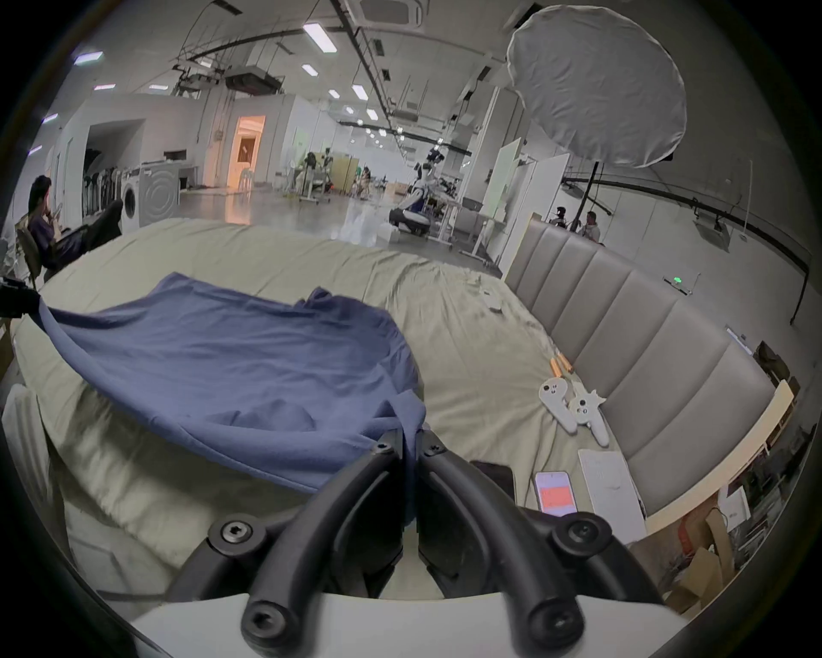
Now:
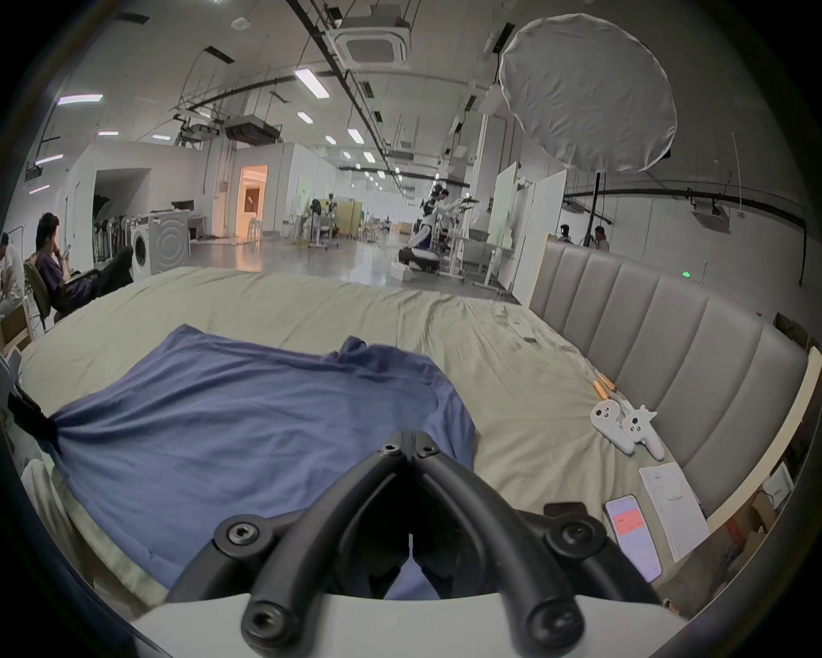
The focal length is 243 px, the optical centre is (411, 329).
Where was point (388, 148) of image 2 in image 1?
[393, 107]
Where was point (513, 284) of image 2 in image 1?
[500, 257]
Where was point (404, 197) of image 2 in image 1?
[404, 158]
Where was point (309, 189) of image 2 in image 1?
[306, 142]
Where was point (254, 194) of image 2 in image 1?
[249, 144]
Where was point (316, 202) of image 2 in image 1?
[311, 155]
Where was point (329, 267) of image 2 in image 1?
[318, 222]
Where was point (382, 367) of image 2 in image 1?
[343, 315]
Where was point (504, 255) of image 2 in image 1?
[496, 228]
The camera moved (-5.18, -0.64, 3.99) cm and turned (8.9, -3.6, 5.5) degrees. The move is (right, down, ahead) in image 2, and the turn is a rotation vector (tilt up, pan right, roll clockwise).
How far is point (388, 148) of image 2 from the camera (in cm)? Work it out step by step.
In image 1: (393, 107)
Lens distortion: too large to triangulate
Estimated depth ≈ 640.8 cm
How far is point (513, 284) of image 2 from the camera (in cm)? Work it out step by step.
In image 1: (500, 257)
Lens distortion: small
Without the rotation = (500, 257) rotated by (-8.9, 3.6, -5.5) degrees = (509, 287)
Shift in x = 509 - 513 = -4 px, too small to triangulate
Estimated depth ≈ 340.2 cm
